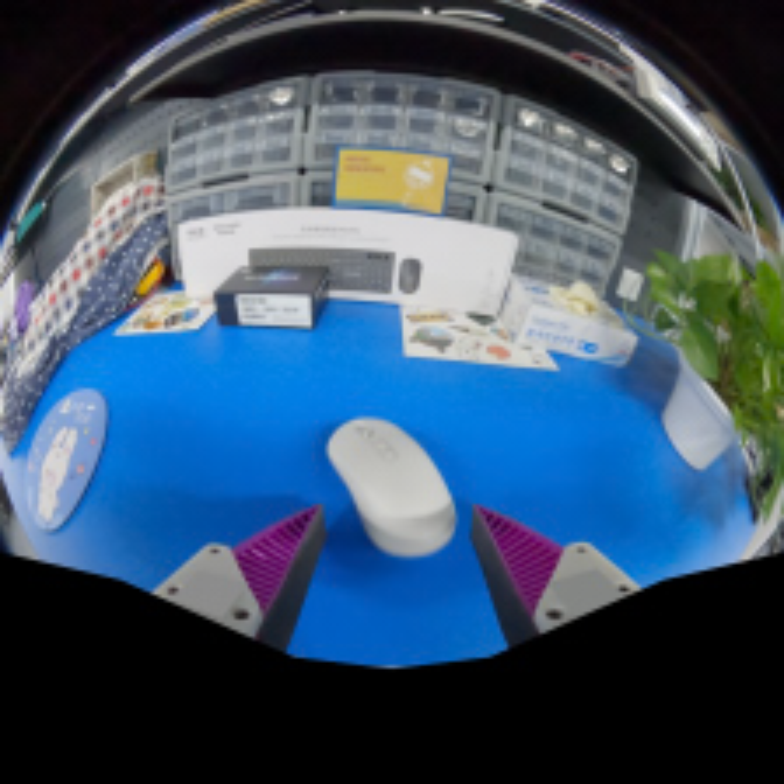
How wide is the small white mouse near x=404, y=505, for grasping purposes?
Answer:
5.6 cm.
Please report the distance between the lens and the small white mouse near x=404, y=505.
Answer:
18.0 cm.
